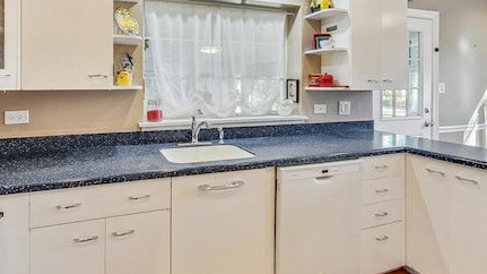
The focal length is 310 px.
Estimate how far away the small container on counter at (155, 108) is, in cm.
235.0
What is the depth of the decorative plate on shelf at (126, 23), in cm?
213.1
